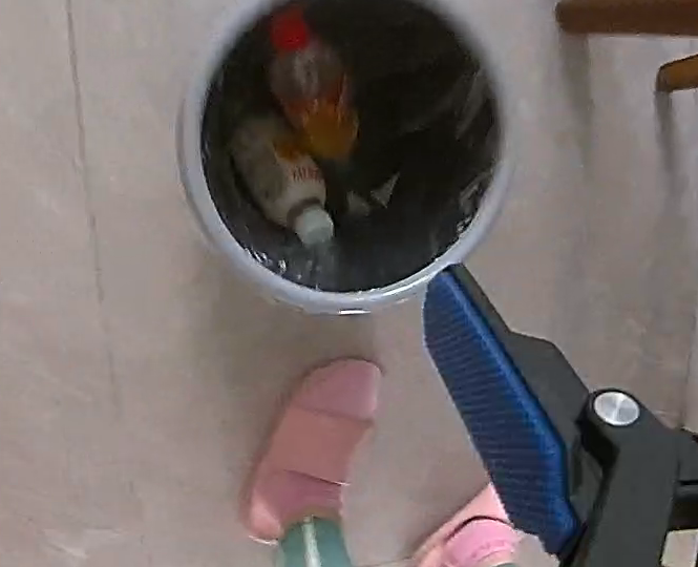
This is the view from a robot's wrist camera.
<question>Point to the round grey bin, then give the depth in centimetres.</question>
<answer>(345, 139), 55cm</answer>
<question>what depth is the surface at (170, 140) at
In centimetres, please. Roughly is fine.</question>
<answer>59cm</answer>
<question>Where in the image do you see the white cap, and how far from the camera (in centimetres)?</question>
<answer>(313, 226), 54cm</answer>
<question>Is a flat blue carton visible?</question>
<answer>Nope</answer>
<question>please estimate depth for the pink slipper near (319, 448)
In centimetres, please. Roughly is fine.</question>
<answer>70cm</answer>
<question>depth from camera for the red cap
In centimetres, please. Roughly is fine.</question>
<answer>44cm</answer>
